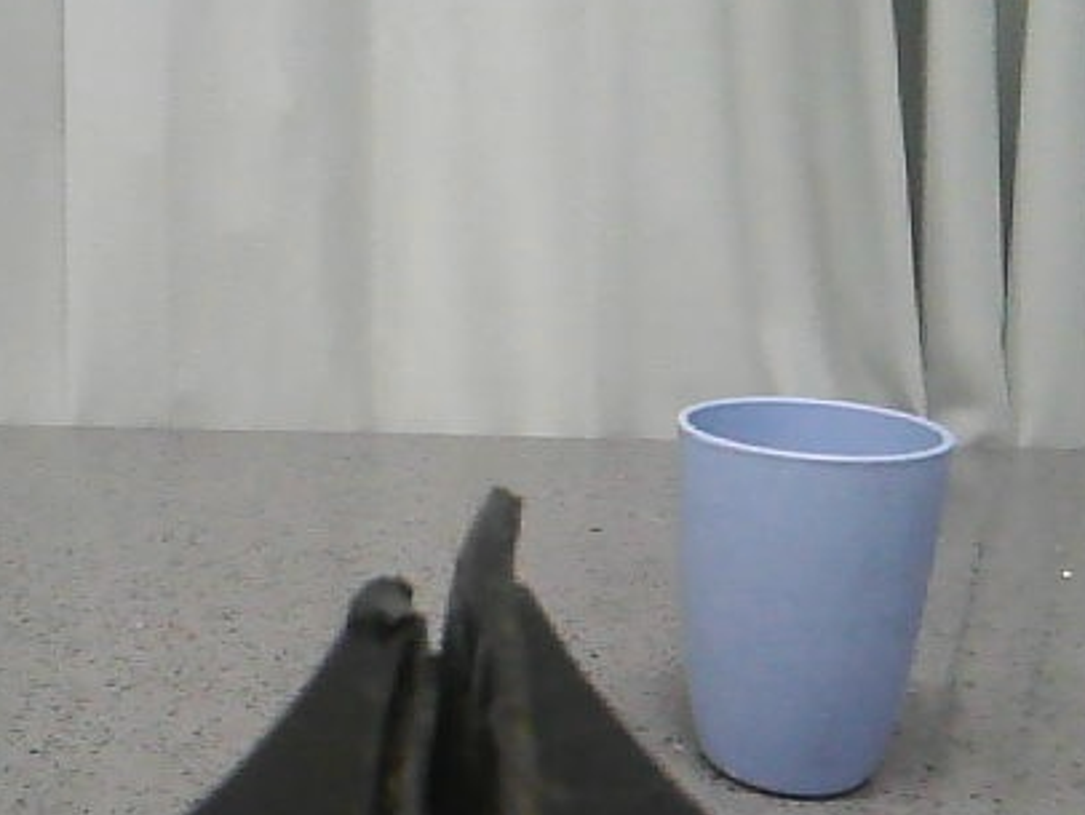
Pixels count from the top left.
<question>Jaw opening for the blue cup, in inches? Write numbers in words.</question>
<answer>three inches</answer>
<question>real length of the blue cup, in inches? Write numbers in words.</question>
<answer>five inches</answer>
